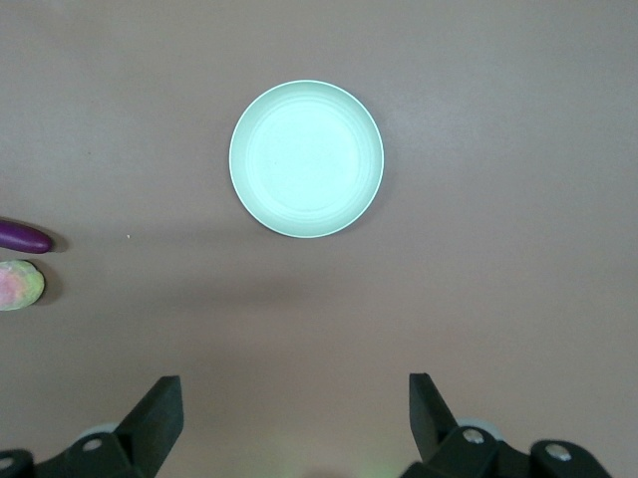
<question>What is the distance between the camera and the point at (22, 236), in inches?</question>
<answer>23.2 inches</answer>
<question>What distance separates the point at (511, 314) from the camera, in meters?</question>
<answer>0.607 meters</answer>
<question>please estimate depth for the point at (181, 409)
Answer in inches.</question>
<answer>5.9 inches</answer>
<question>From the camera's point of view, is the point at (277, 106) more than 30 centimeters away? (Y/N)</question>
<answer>Y</answer>
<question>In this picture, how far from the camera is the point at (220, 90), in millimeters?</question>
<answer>566 millimeters</answer>
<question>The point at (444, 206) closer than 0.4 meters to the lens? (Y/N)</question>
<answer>N</answer>
